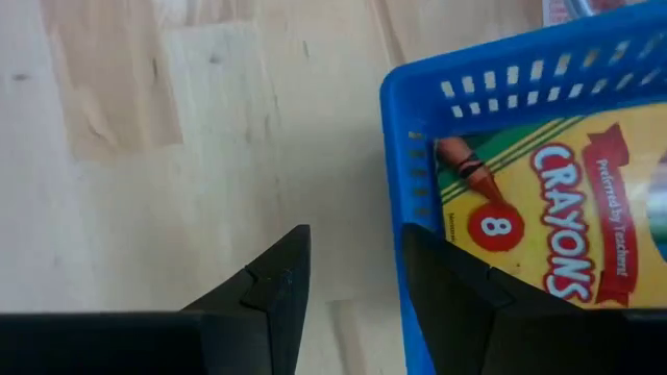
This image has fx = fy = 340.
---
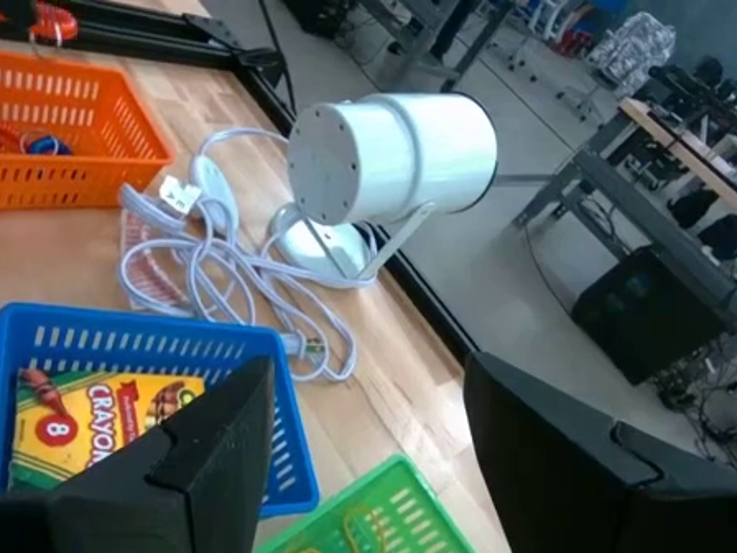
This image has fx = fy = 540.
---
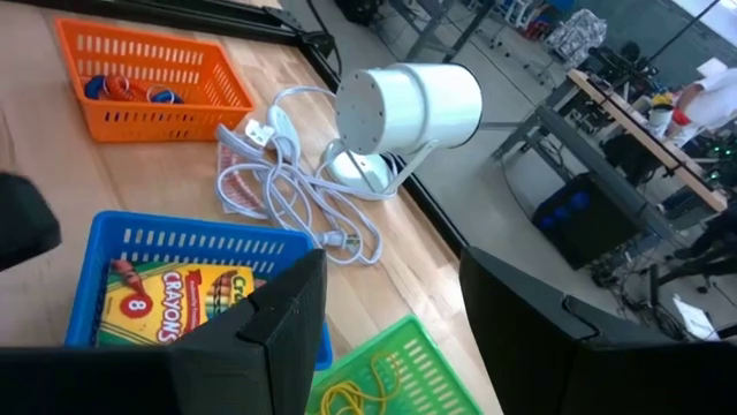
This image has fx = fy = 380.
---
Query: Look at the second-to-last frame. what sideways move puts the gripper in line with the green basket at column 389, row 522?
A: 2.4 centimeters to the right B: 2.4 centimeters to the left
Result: A: 2.4 centimeters to the right
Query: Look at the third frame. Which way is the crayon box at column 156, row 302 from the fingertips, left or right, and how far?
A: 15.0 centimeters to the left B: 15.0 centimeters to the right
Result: A: 15.0 centimeters to the left
